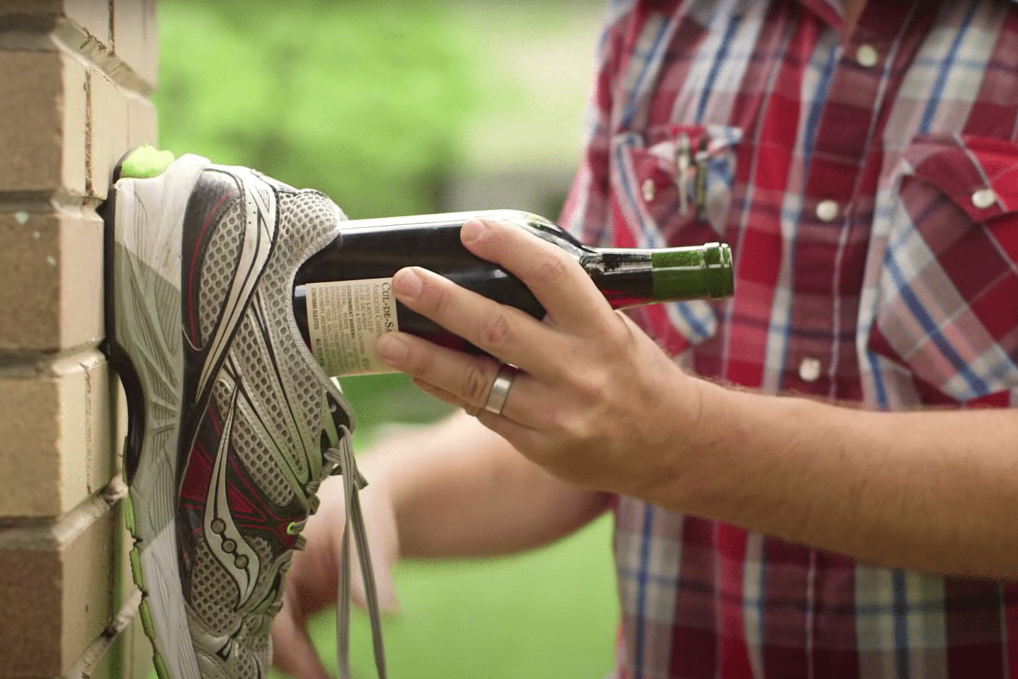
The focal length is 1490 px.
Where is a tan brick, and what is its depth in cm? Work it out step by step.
Pixel: (106, 130)
Opposite edges: (103, 197), (107, 77)
Size in pixels = √((107 - 103)² + (197 - 77)²) = 120 px
Physical size ≈ 5.6 cm
Distance from the camera = focal length × physical size / size in pixels = 1490 × 5.6 / 120 = 69.5 cm
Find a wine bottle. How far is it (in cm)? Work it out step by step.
Pixel: (437, 247)
Opposite edges: (293, 296), (730, 259)
Size in pixels = √((730 - 293)² + (296 - 259)²) = 439 px
Physical size ≈ 20.2 cm
Distance from the camera = focal length × physical size / size in pixels = 1490 × 20.2 / 439 = 68.6 cm
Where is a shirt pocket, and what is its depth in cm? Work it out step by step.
Pixel: (673, 210)
Opposite edges: (673, 125), (673, 353)
Size in pixels = 353 - 125 = 228 px
Physical size ≈ 15.3 cm
Distance from the camera = focal length × physical size / size in pixels = 1490 × 15.3 / 228 = 100.0 cm
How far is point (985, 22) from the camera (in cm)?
90.4
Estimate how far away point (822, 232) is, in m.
0.943
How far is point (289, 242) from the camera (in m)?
0.683
